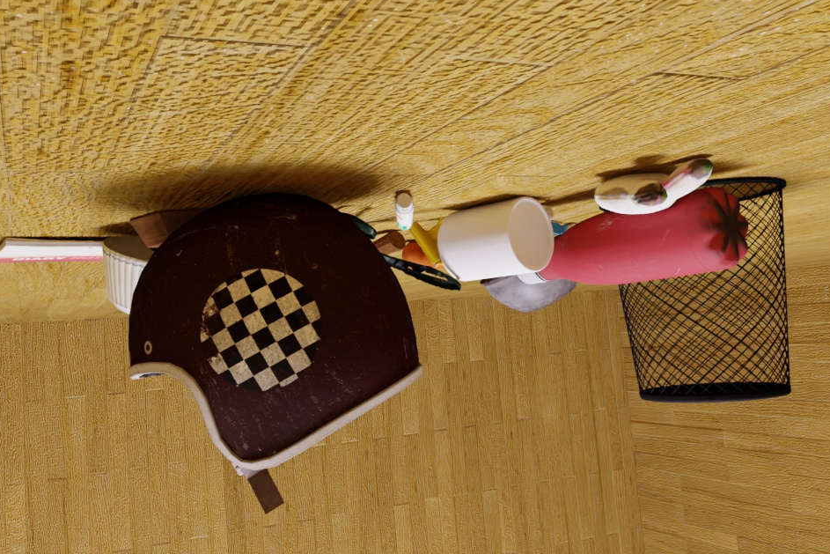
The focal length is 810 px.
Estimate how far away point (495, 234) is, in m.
0.787
